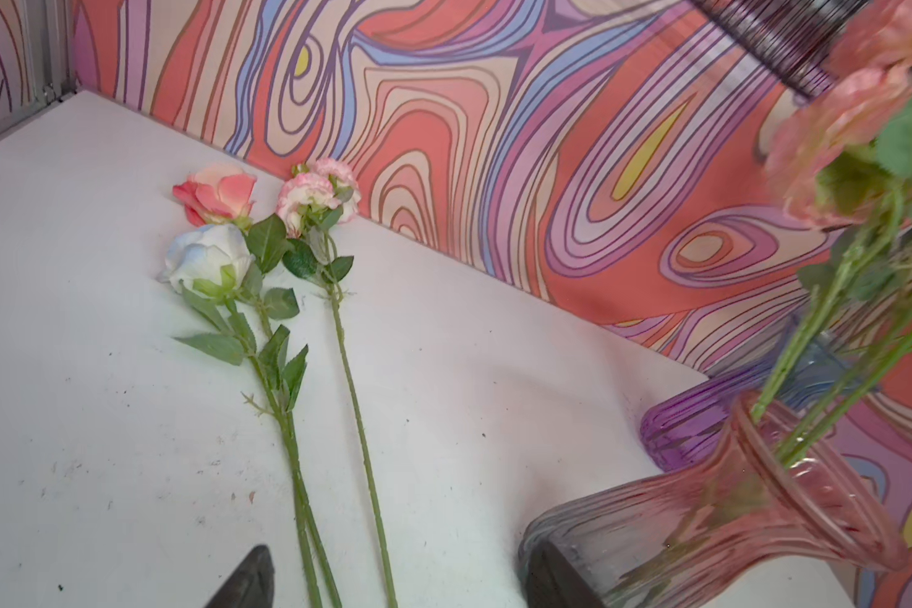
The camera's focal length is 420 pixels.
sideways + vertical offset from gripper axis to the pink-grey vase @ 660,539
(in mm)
right: 179 millimetres, down: 153 millimetres

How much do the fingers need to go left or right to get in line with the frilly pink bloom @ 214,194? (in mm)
left: 179 millimetres

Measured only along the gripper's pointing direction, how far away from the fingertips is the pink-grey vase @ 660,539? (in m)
around 0.128 metres

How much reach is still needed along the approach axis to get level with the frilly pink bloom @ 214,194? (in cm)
around 37.3 centimetres

